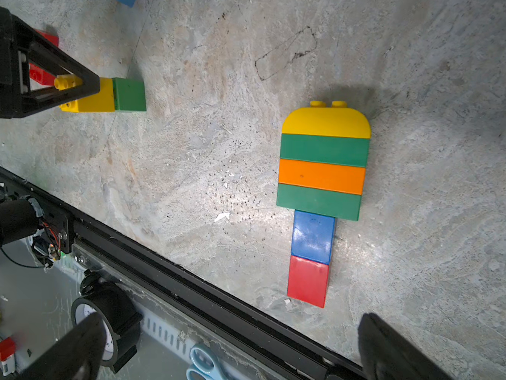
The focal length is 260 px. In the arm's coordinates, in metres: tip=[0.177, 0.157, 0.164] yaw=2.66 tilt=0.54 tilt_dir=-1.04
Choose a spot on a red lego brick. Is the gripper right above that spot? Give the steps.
Red lego brick: at (306, 278)
Going straight down, the gripper lands at: (303, 221)
Gap right in the picture: about 0.004 m
Gap up in the picture: about -0.047 m
Picture right, in the arm's axes = (cos(yaw), sin(yaw)) = (cos(2.66), sin(2.66)) = (-0.886, 0.463)
Picture up, in the arm's axes = (-sin(yaw), cos(yaw)) = (-0.463, -0.886)
Move = gap right * picture right + gap up * picture up = 0.004 * (-0.886, 0.463) + (-0.047) * (-0.463, -0.886) = (0.018, 0.043) m
Target = tip + move = (0.177, 0.157) + (0.018, 0.043) = (0.195, 0.200) m
Length of the move = sqrt(0.018^2 + 0.043^2) = 0.047 m
Lined up (within 0.02 m)? 0.047 >= 0.02, so no
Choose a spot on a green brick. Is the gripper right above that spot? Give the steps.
Green brick: at (306, 148)
Going straight down, the gripper lands at: (303, 221)
Gap right in the picture: about -0.001 m
Gap up in the picture: about 0.056 m
Picture right, in the arm's axes = (cos(yaw), sin(yaw)) = (cos(2.66), sin(2.66)) = (-0.886, 0.463)
Picture up, in the arm's axes = (-sin(yaw), cos(yaw)) = (-0.463, -0.886)
Move = gap right * picture right + gap up * picture up = -0.001 * (-0.886, 0.463) + 0.056 * (-0.463, -0.886) = (-0.025, -0.050) m
Target = tip + move = (0.177, 0.157) + (-0.025, -0.050) = (0.152, 0.107) m
Length of the move = sqrt((-0.025)^2 + (-0.050)^2) = 0.056 m
Lined up (within 0.02 m)? 0.056 >= 0.02, so no
